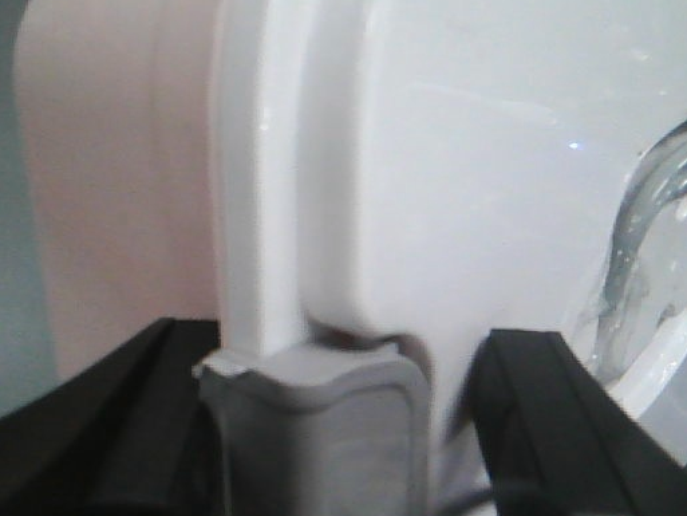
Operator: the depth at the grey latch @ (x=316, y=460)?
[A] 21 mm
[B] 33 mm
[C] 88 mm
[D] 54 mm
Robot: C
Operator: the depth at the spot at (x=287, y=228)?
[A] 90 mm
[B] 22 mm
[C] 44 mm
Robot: A
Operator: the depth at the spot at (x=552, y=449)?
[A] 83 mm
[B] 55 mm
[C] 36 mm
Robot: A
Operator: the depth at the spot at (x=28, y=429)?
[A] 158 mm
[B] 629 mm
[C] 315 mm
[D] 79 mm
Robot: D
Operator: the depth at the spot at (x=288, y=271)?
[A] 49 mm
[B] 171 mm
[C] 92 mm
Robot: C
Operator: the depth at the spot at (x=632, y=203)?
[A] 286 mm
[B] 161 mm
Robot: B
